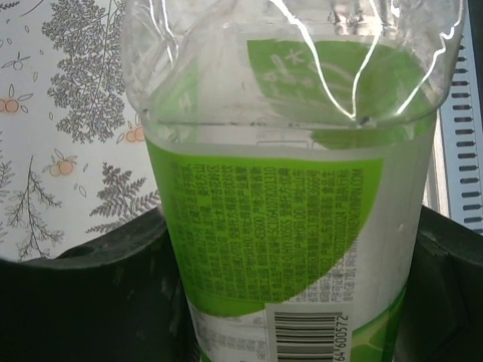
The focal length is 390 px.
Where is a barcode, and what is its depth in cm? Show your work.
Position in the image: (310, 341)
Endpoints: (272, 336), (349, 336)
Size in the image = 349 - 272 = 77 px
Real size ≈ 1.5 cm
Distance = focal length · real size / size in the image = 390 · 1.5 / 77 = 7.6 cm
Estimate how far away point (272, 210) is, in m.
0.064
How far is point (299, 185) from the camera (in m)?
0.061
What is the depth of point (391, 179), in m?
0.062
